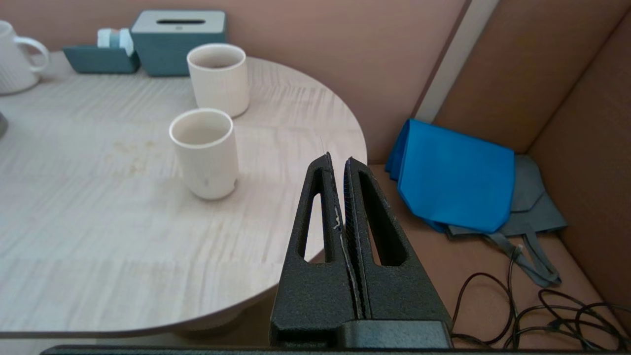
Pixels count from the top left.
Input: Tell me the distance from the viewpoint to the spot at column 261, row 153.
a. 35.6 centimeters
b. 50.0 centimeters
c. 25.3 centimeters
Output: b
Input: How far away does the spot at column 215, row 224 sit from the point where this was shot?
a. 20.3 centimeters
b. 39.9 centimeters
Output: b
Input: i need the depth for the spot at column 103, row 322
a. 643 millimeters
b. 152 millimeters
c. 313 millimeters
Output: c
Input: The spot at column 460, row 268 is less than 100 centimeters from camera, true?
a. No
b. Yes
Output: b
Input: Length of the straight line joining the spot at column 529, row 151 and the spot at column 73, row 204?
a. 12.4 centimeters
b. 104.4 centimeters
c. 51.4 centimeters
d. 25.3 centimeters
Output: b
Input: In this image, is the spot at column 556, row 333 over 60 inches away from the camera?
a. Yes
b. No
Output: b
